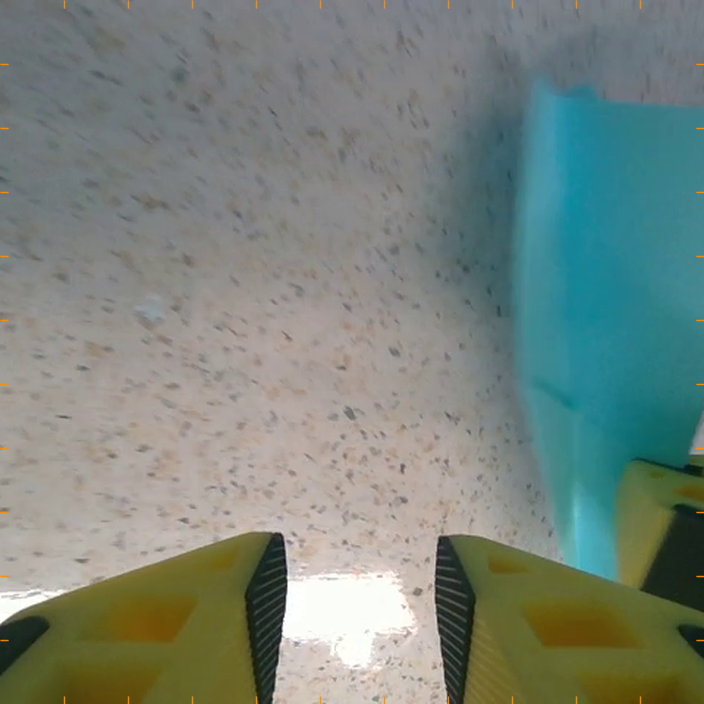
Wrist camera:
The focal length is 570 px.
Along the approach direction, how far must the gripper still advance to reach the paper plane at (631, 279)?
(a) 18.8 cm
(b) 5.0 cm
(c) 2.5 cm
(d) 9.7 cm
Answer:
(d) 9.7 cm
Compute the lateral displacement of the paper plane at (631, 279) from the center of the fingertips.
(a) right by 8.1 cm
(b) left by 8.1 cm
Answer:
(a) right by 8.1 cm
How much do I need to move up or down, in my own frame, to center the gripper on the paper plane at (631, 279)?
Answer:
Up by 1.4 cm
